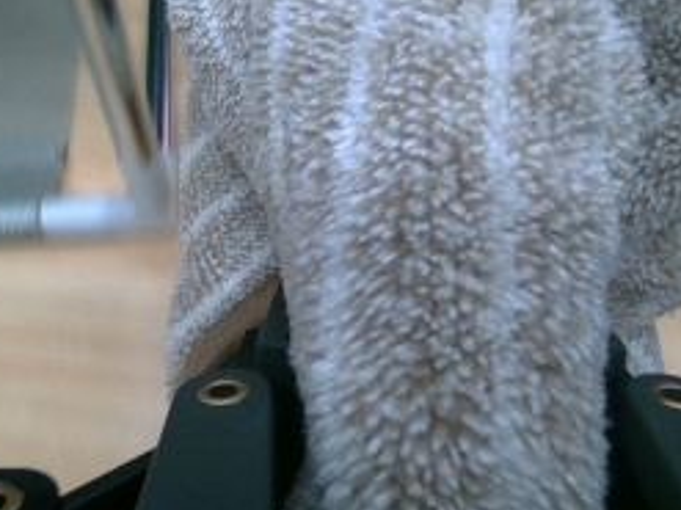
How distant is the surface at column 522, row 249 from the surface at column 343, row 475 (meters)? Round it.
approximately 0.03 m
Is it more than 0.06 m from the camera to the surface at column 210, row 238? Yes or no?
yes
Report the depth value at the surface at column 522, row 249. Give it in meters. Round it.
approximately 0.07 m
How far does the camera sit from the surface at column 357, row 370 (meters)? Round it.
approximately 0.07 m
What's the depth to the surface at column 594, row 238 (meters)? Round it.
approximately 0.07 m
